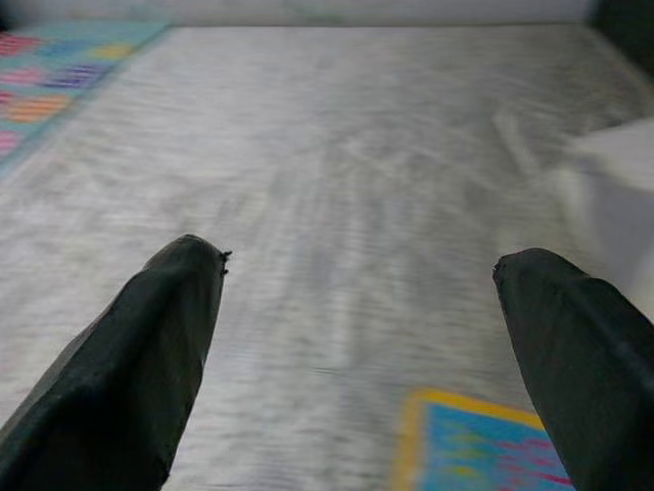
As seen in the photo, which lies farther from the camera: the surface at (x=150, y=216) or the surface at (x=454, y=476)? It would be the surface at (x=150, y=216).
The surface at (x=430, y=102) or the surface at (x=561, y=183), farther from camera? The surface at (x=430, y=102) is the more distant one.
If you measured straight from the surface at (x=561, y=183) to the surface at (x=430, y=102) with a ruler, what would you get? Roughly 353 mm.
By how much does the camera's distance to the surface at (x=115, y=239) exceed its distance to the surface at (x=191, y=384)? Approximately 520 mm.
